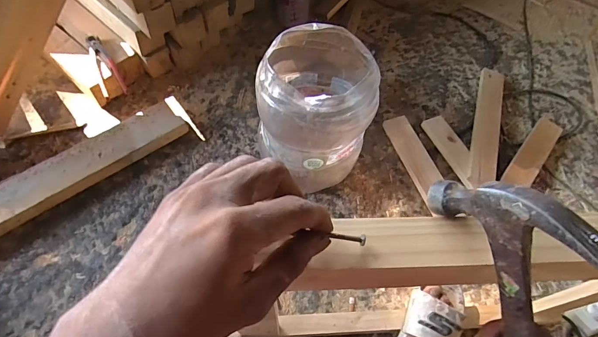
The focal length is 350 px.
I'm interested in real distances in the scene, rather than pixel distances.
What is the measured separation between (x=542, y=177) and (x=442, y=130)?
290mm

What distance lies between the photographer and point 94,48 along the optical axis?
0.94 metres

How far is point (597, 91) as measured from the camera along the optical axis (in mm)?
1093

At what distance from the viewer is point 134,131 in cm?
85.3

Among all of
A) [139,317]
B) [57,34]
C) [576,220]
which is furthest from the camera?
[57,34]

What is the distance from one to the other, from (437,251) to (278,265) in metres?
0.11

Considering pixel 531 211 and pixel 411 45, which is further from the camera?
pixel 411 45

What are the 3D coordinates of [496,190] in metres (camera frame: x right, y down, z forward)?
(0.119, 0.013, 0.206)

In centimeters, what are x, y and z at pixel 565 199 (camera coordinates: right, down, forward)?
(69.3, 8.0, 89.0)

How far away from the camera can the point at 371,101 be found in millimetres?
655

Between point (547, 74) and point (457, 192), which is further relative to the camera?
point (547, 74)

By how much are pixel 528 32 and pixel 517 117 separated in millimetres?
427

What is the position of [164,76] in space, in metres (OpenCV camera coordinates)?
(-0.391, -0.266, 1.011)

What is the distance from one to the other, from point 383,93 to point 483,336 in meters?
0.87

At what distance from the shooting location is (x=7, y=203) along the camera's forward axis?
77.4 cm

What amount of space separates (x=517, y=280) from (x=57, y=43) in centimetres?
118.3

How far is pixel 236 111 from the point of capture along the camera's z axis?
0.98 m

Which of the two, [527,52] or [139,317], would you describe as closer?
[139,317]

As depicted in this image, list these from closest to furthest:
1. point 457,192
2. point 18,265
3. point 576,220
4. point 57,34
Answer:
1. point 576,220
2. point 457,192
3. point 18,265
4. point 57,34

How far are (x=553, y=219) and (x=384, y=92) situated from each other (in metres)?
0.90

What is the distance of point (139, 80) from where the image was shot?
3.214 ft

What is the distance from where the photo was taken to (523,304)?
218mm

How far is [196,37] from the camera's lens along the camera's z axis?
0.97 m
